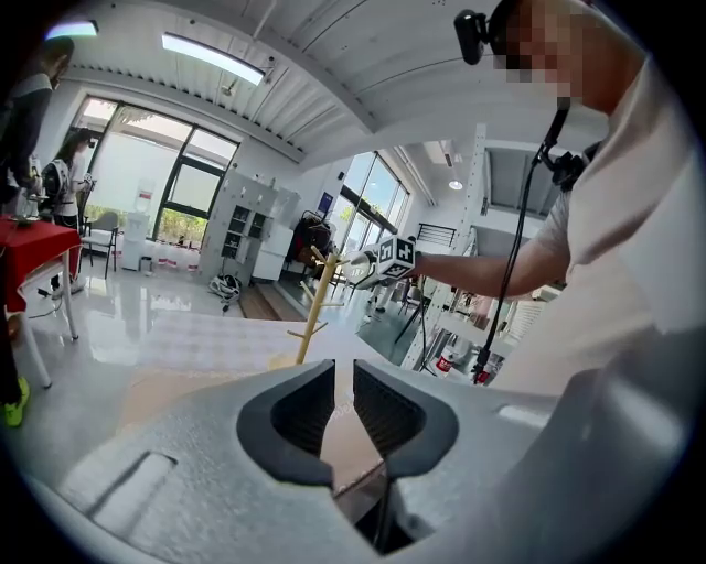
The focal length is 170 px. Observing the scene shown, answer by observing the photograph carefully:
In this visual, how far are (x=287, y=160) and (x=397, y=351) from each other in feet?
12.920

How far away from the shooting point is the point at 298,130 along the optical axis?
7.142 feet

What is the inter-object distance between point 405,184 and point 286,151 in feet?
15.159

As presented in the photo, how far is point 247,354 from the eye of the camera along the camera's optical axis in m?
0.408

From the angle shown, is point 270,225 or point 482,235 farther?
point 270,225

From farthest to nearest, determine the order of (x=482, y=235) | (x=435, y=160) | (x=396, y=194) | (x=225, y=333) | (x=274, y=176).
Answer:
(x=396, y=194), (x=435, y=160), (x=274, y=176), (x=482, y=235), (x=225, y=333)

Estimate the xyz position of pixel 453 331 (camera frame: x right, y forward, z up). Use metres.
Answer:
(0.396, 0.563, -0.196)

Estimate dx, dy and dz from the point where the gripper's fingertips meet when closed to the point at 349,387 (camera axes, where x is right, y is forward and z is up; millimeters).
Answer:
(-12, 327, -261)

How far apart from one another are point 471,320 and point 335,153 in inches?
113.51

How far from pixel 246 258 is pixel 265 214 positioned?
0.821m

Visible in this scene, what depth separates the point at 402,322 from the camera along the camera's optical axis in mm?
3255

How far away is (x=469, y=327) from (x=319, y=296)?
564 millimetres

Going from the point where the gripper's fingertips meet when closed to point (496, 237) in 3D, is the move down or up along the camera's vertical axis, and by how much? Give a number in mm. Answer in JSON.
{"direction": "up", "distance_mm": 245}

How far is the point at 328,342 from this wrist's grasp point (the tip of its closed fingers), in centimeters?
59.6

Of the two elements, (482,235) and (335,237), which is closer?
(482,235)

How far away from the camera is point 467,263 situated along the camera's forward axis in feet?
1.177

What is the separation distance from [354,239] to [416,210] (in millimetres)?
3197

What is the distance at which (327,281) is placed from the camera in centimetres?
39.0

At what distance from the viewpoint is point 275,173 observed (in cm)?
277.3

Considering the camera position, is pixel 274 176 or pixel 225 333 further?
pixel 274 176

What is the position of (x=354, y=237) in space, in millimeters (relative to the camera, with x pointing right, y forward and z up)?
(134, 5149, 1348)

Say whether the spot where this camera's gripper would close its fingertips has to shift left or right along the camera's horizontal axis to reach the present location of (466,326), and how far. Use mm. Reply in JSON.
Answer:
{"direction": "right", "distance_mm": 431}

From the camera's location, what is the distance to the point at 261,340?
498 mm

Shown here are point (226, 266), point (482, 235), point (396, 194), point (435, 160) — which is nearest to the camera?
point (482, 235)

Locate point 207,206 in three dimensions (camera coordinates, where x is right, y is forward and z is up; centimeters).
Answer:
(-262.2, 236.9, 135.9)

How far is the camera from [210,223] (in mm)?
2006

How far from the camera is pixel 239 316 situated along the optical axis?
6.113 ft
